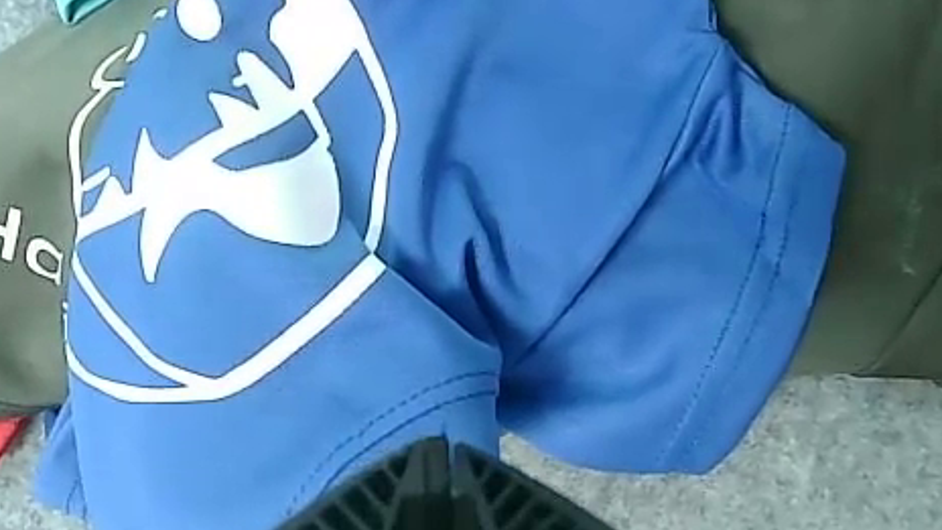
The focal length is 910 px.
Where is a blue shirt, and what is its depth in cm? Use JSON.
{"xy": [439, 169], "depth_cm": 23.2}
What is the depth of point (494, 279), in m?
0.233
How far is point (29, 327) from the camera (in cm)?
27.4
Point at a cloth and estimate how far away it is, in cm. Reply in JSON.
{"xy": [918, 7], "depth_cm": 23.8}
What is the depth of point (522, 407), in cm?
25.0
